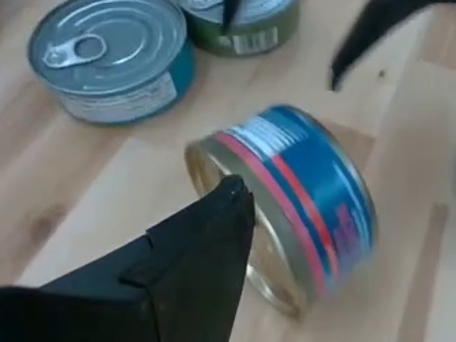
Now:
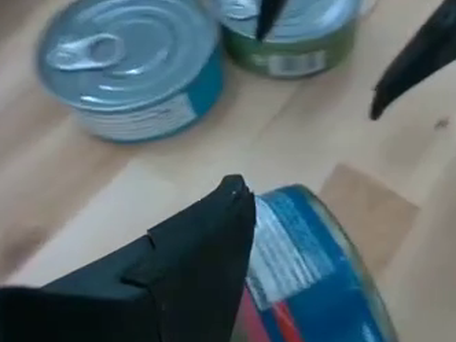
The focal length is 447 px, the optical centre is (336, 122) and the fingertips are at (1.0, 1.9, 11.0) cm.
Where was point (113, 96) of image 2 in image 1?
[107, 83]
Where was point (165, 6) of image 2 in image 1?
[135, 5]
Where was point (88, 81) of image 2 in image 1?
[82, 74]
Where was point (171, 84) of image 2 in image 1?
[155, 67]
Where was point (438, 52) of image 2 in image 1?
[381, 22]
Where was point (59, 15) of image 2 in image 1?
[40, 25]
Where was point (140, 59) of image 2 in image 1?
[123, 51]
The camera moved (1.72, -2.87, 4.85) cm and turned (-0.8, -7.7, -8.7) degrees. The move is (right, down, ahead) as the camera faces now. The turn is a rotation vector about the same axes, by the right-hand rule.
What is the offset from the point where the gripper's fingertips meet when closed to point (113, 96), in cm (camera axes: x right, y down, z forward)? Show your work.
Same point in image 1: (107, 83)
Lens distortion: small
With the camera's turn undone = (107, 83) rotated by (0.8, 7.7, 8.7) degrees = (186, 51)
Parallax in x = 186 - 113 = 73 px
Pixels from centre = 186 - 336 = -150 px
Depth = (focal length * move right - pixels from centre * move ahead) / parallax = (447 * 1.72 - (-150) * 4.85) / 73 = (768.84 - (-727.5)) / 73 = 1496.34 / 73 = 20.5 cm
Right of the camera = (x - centre x) * depth / focal length = (113 - 336) * 20.5 / 447 = -10.2 cm
Down from the camera = (y - centre y) * depth / focal length = (96 - 122) * 20.5 / 447 = -1.2 cm
Offset = (right, down, depth) - fingertips = (-10.2, -1.2, 20.5) - (1.0, 1.9, 11.0) = (-11.2, -3.1, 9.5) cm
Between the fingers? no
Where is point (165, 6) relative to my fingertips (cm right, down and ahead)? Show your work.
Same point in image 1: (135, 5)
Lens distortion: small
With the camera's turn undone = (135, 5) rotated by (0.8, 7.7, 8.7) degrees = (222, -20)
Parallax in x = 222 - 165 = 57 px
Pixels from centre = 222 - 336 = -114 px
Depth = (focal length * move right - pixels from centre * move ahead) / parallax = (447 * 1.72 - (-114) * 4.85) / 57 = (768.84 - (-552.9)) / 57 = 1321.74 / 57 = 23.2 cm
Right of the camera = (x - centre x) * depth / focal length = (165 - 336) * 23.2 / 447 = -8.9 cm
Down from the camera = (y - centre y) * depth / focal length = (6 - 122) * 23.2 / 447 = -6.0 cm
Offset = (right, down, depth) - fingertips = (-8.9, -6.0, 23.2) - (1.0, 1.9, 11.0) = (-9.9, -7.9, 12.2) cm
Between the fingers? no
